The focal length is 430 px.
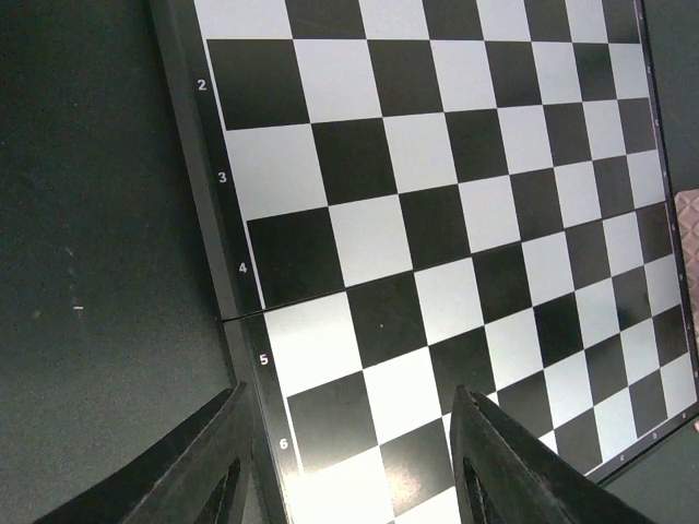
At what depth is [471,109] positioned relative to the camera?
19.3 centimetres

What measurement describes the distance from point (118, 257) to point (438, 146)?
13.2cm

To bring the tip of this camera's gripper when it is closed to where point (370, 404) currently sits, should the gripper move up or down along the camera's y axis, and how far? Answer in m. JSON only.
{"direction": "down", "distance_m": 0.022}

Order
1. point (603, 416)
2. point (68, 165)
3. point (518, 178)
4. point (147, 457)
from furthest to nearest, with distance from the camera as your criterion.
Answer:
point (603, 416) > point (518, 178) > point (68, 165) > point (147, 457)

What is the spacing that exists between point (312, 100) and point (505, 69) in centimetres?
10.3

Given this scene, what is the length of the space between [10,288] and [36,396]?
1.38 inches

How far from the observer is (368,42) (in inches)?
6.73

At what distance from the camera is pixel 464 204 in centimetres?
19.0

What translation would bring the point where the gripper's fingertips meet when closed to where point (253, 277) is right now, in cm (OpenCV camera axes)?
(-3.4, -2.9, 5.4)

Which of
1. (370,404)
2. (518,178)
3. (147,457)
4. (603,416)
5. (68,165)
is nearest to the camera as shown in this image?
(147,457)

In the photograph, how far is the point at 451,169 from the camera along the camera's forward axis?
187mm

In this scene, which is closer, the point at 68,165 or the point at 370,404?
the point at 68,165

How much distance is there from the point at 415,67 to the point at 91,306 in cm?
15.5

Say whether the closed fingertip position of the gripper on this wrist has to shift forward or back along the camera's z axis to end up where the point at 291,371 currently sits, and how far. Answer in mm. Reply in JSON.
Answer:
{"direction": "forward", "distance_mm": 58}

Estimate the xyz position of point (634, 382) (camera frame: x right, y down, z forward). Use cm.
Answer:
(16.0, 6.7, 24.0)

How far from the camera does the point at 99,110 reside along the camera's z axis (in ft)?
0.470

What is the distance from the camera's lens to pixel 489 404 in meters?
0.081

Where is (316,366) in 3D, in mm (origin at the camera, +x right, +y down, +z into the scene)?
(-13, 37, 158)

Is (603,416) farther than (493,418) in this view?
Yes

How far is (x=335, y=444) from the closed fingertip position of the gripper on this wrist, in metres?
0.074

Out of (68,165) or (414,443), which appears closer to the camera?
(68,165)

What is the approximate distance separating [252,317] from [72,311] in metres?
0.058

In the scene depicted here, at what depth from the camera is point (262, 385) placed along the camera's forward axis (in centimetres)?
15.0

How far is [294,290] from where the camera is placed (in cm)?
15.5

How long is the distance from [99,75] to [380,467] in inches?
6.92

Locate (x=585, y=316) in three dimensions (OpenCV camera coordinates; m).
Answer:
(0.123, 0.027, 0.223)

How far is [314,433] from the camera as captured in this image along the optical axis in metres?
0.157
